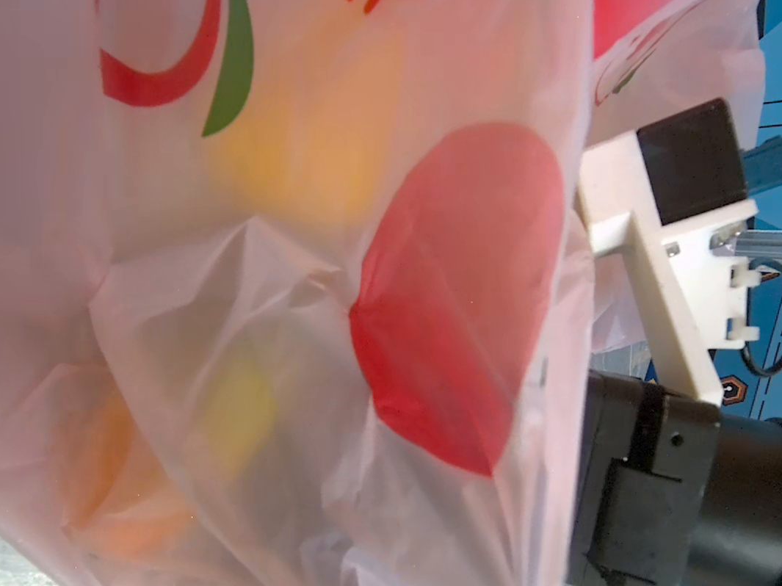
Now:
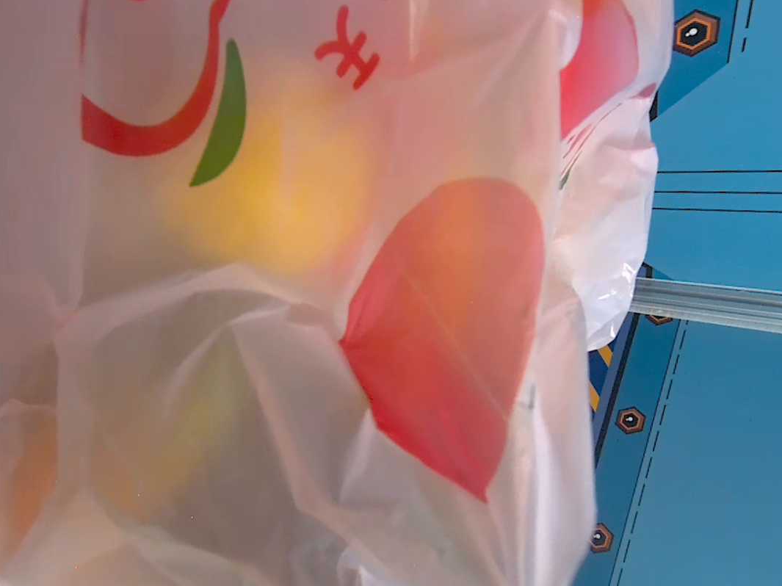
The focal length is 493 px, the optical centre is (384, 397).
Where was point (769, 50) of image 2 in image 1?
out of view
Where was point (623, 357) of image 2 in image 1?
hidden
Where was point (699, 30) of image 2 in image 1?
out of view
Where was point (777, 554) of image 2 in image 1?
out of view
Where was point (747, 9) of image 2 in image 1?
out of view
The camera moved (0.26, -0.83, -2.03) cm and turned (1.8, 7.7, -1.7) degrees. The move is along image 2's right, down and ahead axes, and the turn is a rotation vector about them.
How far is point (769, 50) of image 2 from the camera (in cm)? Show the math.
Match in image 1: out of view, so can't triangulate
Depth ≈ 46.5 cm
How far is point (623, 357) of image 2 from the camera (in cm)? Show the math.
Match in image 1: hidden, so can't triangulate
Depth ≈ 91.4 cm
